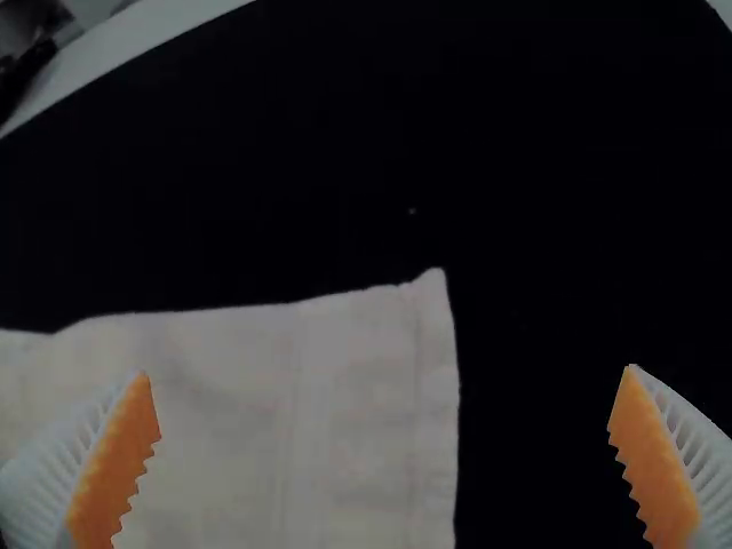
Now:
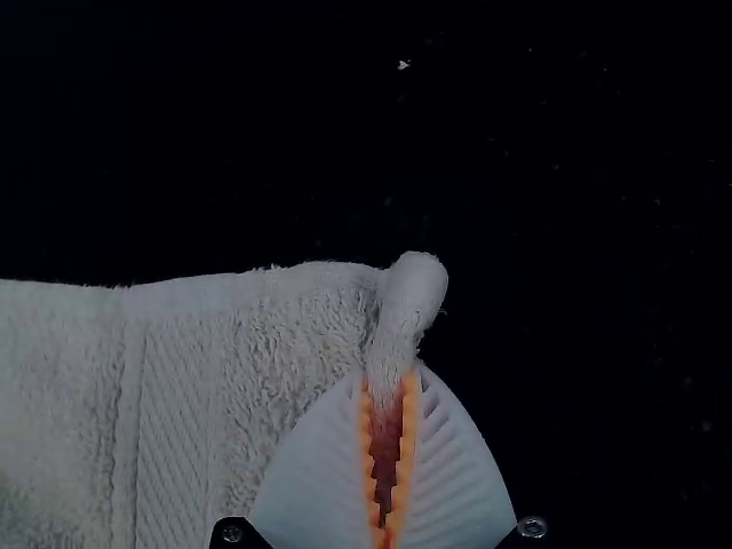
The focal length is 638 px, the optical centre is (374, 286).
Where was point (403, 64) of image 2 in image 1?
[411, 211]
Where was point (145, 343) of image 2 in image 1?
[305, 323]
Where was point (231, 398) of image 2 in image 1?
[343, 339]
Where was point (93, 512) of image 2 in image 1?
[274, 394]
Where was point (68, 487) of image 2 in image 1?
[262, 385]
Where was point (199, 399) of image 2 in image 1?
[329, 341]
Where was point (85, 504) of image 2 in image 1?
[271, 391]
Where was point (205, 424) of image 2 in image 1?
[331, 350]
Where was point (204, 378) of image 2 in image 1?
[332, 333]
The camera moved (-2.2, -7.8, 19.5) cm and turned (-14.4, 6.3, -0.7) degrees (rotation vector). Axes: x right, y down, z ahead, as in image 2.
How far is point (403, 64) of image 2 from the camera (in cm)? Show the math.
Same point in image 1: (411, 211)
Lens distortion: too large to triangulate
Estimated depth ≈ 14.5 cm
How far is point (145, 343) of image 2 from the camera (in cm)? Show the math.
Same point in image 1: (305, 323)
Lens distortion: too large to triangulate
Estimated depth ≈ 13.4 cm
